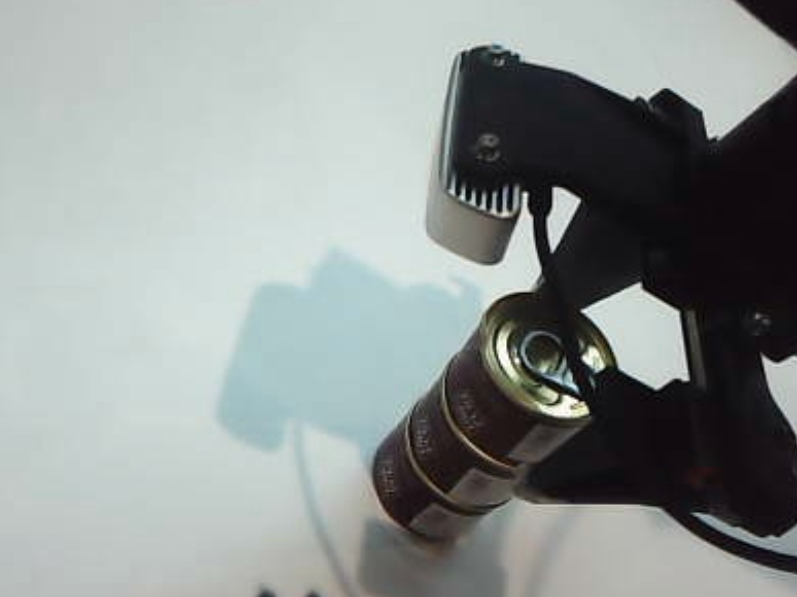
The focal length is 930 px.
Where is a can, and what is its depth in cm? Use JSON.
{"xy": [412, 501], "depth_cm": 37.4}
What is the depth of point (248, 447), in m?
0.38
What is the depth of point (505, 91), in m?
0.27
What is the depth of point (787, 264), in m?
0.25
